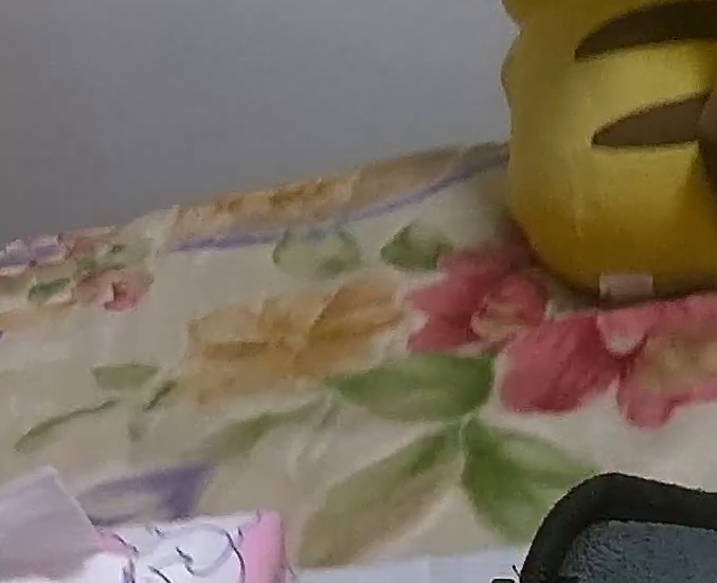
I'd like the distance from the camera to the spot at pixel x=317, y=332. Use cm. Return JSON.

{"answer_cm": 49.5}

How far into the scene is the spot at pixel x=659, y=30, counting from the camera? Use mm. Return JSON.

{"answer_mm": 405}

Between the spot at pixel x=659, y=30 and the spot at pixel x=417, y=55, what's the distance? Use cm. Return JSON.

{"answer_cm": 101.9}

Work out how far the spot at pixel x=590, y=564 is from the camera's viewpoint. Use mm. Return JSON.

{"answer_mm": 158}

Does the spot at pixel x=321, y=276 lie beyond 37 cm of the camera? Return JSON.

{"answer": true}

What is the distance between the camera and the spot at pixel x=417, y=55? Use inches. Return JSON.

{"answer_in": 54.5}

